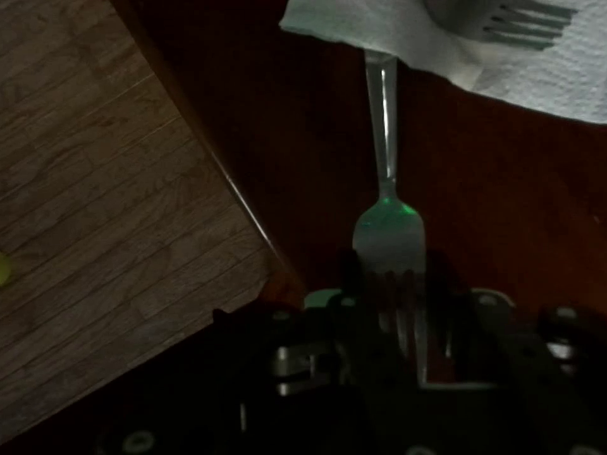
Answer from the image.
How far off is the towel @ (564, 81) from whoever took this picture, in cm?
20.9 cm
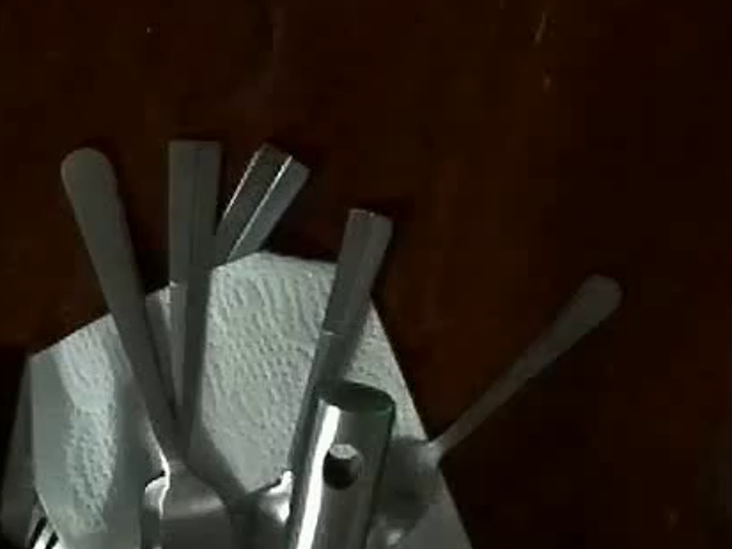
How far off is the spot at (68, 179) from whoever took this picture, in cm?
45.6 cm
